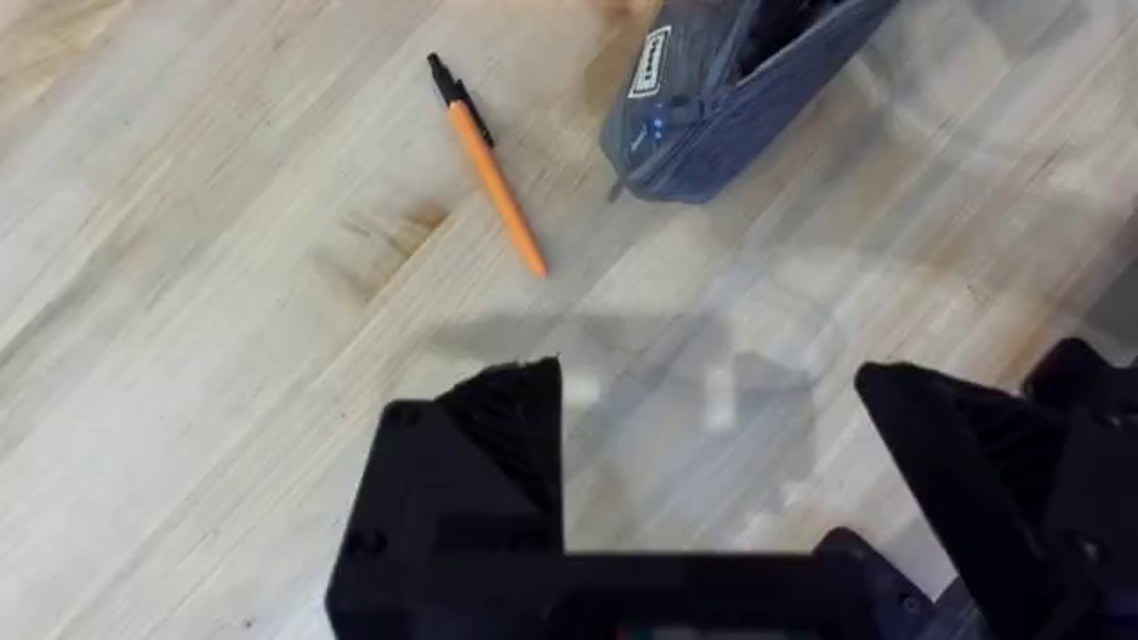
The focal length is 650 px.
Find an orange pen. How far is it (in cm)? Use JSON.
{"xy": [468, 123], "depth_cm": 37.6}
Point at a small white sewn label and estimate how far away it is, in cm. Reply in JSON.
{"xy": [646, 80], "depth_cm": 34.1}
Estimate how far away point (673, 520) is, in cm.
37.3
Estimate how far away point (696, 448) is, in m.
0.375
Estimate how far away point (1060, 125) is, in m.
0.392
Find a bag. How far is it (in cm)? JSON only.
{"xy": [740, 56], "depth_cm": 30.4}
